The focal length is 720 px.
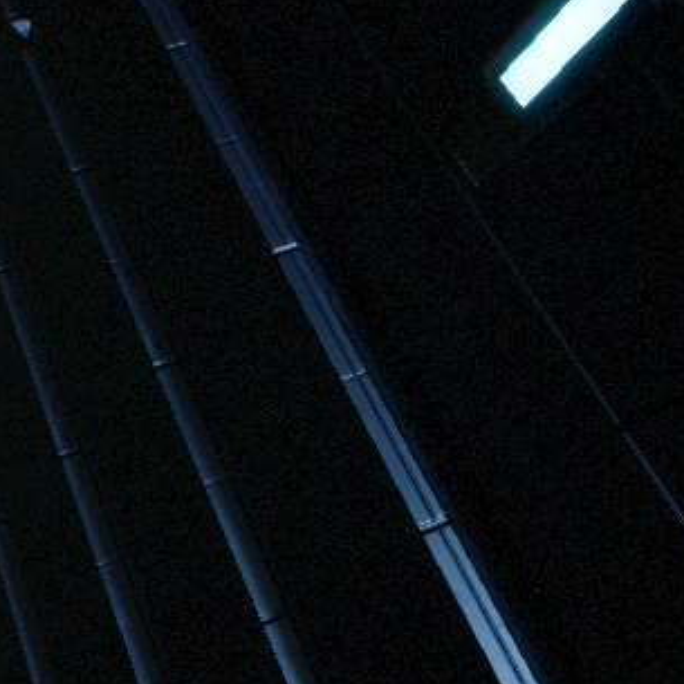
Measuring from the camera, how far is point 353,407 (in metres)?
3.20

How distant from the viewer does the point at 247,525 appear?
3488 mm

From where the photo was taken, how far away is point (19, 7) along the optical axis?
522 cm

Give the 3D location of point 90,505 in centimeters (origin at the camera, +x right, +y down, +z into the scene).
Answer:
(-152, 99, 406)

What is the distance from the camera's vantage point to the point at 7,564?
4.38 metres

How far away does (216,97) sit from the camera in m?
4.06

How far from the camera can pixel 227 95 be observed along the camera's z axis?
4.25 m

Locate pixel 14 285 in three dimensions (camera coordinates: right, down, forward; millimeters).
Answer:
(-2269, -368, 4791)

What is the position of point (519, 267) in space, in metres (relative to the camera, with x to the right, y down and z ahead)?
(0.70, -0.27, 3.16)

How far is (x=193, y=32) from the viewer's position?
4.50 m

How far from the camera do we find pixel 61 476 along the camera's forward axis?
13.6 feet

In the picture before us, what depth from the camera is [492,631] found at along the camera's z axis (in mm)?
2761
